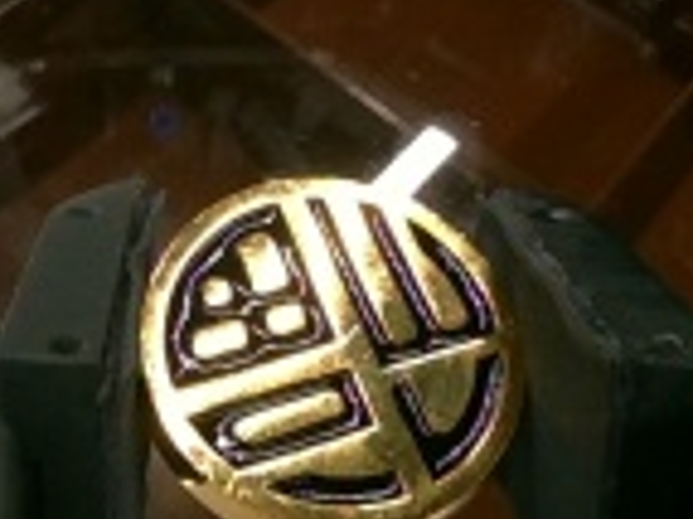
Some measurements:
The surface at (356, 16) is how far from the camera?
I'd say 31.8 centimetres.
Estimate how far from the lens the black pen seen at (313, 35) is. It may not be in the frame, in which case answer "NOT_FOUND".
NOT_FOUND
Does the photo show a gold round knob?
yes
